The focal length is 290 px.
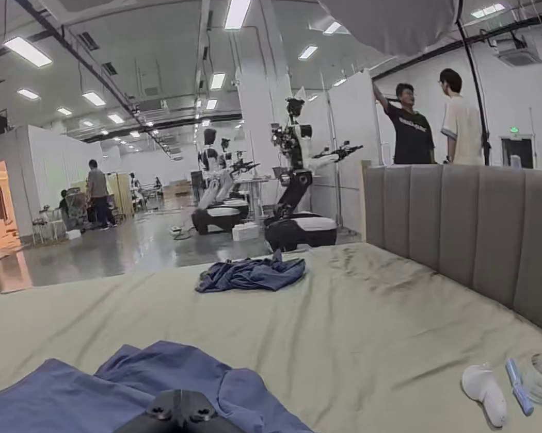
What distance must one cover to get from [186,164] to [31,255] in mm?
4505

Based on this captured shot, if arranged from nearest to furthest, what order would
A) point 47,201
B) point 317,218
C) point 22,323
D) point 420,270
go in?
point 22,323, point 420,270, point 317,218, point 47,201

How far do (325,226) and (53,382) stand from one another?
2.665 meters

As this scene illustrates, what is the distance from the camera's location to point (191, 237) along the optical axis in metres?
4.155

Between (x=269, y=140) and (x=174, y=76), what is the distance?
3.651m

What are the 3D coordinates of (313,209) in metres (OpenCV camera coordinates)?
(0.680, -0.129, 4.724)

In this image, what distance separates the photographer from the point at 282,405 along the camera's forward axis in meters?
0.384

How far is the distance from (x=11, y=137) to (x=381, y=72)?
35.195 ft

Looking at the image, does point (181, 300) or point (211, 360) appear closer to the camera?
point (211, 360)

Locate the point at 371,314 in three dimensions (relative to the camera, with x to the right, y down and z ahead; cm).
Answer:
(25.7, 22.3, 67.8)

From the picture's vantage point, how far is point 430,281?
0.851 metres

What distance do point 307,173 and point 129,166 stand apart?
5.846 metres

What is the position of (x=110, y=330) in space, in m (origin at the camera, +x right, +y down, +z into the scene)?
(-0.397, 0.282, 0.617)

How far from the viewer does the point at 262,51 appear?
619.7cm

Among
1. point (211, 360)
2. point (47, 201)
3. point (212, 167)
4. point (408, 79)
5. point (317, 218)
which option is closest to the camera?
point (211, 360)

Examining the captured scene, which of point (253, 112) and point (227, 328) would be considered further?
point (253, 112)

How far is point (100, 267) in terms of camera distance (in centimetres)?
293.5

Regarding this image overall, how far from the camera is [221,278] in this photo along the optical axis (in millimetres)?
908

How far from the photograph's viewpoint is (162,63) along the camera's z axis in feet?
23.995

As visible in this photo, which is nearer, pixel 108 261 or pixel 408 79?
pixel 108 261

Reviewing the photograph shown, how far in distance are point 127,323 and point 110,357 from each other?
174mm

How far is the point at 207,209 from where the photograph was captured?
428.4cm

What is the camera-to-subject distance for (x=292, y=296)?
0.814m
